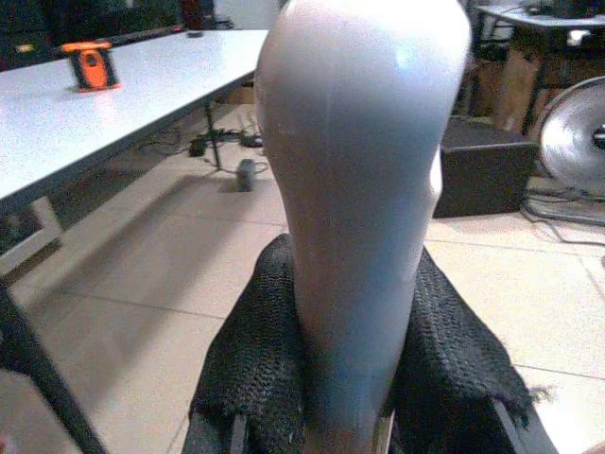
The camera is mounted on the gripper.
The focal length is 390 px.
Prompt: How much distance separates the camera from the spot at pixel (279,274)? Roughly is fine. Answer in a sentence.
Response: Measured from the camera, the spot at pixel (279,274) is 7 cm away.

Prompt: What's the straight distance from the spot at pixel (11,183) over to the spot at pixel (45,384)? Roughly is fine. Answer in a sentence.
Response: The real-world distance between the spot at pixel (11,183) and the spot at pixel (45,384) is approximately 27 cm.

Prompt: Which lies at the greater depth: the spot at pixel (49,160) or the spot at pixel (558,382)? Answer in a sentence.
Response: As for the spot at pixel (49,160) and the spot at pixel (558,382), the farther away is the spot at pixel (558,382).

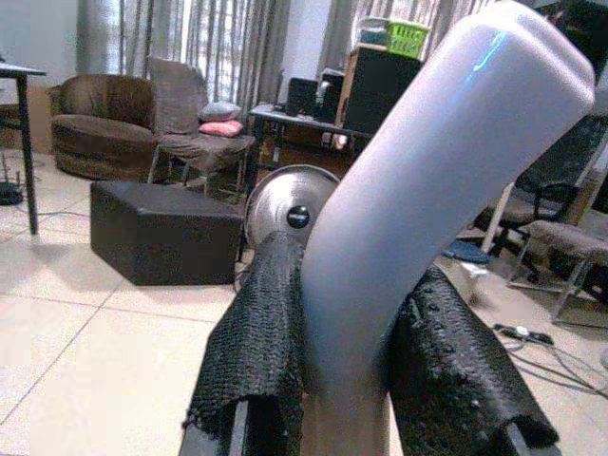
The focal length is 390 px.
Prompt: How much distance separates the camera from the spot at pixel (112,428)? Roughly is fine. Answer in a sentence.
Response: Measured from the camera, the spot at pixel (112,428) is 80 cm away.

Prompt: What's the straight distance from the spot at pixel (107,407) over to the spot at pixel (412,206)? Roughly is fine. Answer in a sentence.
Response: The real-world distance between the spot at pixel (107,407) and the spot at pixel (412,206) is approximately 99 cm.

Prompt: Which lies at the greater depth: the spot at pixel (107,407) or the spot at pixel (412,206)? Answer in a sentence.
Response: As for the spot at pixel (107,407) and the spot at pixel (412,206), the farther away is the spot at pixel (107,407).

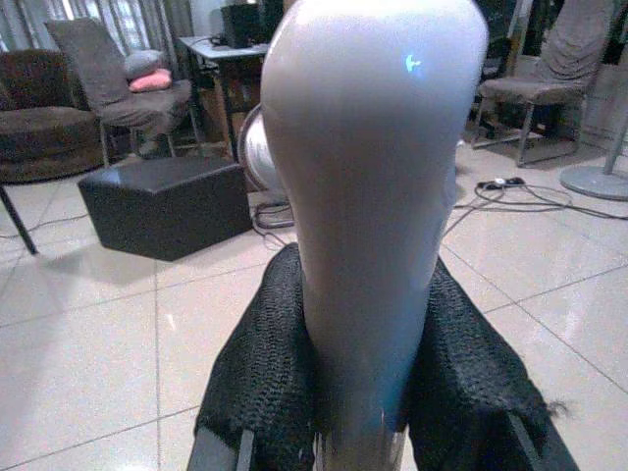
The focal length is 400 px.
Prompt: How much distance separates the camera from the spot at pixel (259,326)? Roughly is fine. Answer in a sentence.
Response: Measured from the camera, the spot at pixel (259,326) is 6 cm away.

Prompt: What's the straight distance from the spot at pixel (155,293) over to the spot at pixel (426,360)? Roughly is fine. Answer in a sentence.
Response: The real-world distance between the spot at pixel (155,293) and the spot at pixel (426,360) is approximately 132 cm.

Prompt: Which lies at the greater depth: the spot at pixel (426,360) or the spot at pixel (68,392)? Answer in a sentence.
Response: As for the spot at pixel (426,360) and the spot at pixel (68,392), the farther away is the spot at pixel (68,392).

